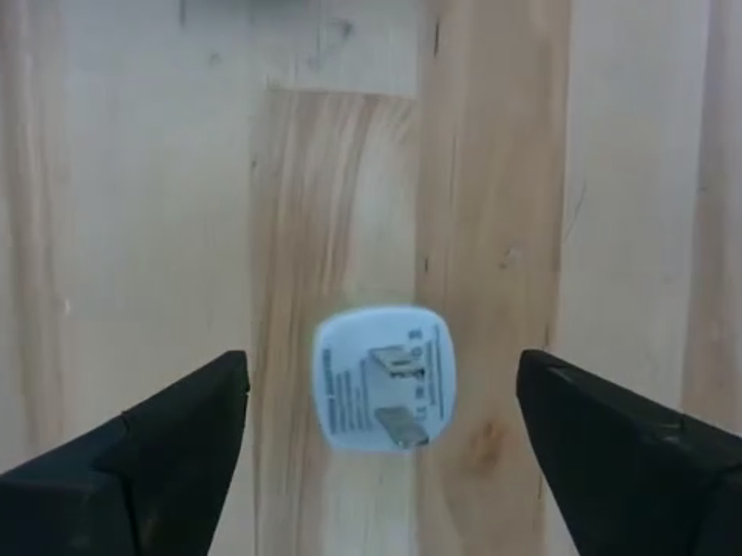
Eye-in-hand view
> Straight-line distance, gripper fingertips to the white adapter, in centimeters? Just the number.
0.6
